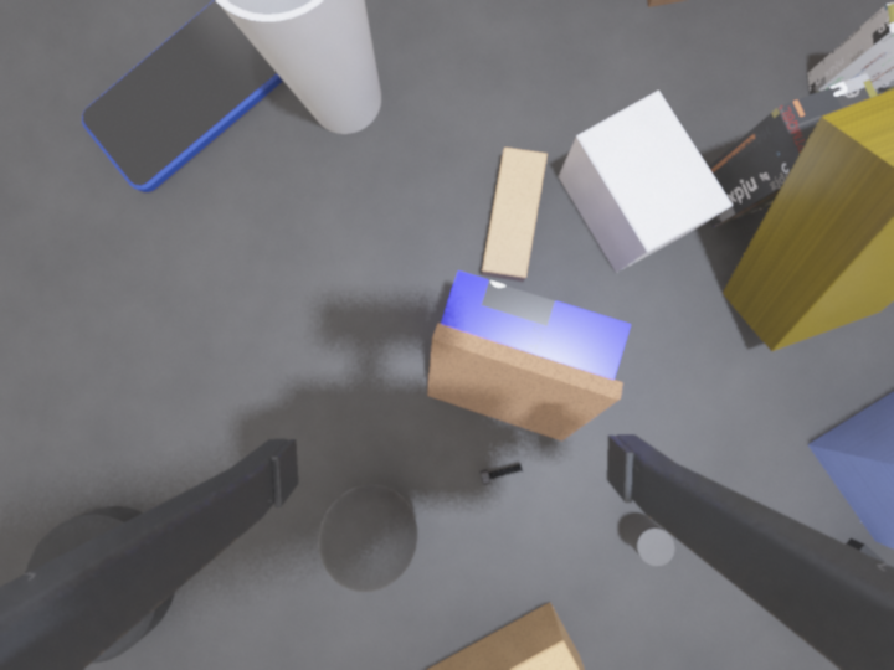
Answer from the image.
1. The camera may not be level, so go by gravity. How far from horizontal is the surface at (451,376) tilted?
67°.
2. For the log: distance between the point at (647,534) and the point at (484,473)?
9.7 cm.
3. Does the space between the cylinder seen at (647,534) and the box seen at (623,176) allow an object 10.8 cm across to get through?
Yes.
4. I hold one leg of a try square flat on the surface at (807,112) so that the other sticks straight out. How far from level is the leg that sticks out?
90°.
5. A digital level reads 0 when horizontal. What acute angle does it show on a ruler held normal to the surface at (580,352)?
90°.
